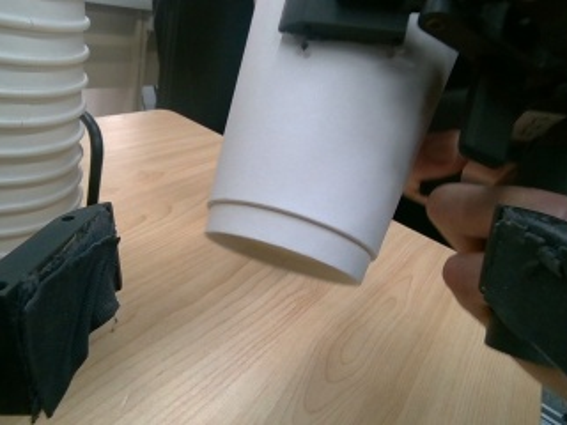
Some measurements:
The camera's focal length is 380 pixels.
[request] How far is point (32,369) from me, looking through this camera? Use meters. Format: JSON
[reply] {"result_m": 0.059}
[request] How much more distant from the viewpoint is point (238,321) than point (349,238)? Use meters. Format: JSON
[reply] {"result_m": 0.164}
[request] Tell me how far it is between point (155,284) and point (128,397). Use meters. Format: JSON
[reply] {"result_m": 0.096}
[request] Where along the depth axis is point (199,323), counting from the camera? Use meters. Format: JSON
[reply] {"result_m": 0.272}
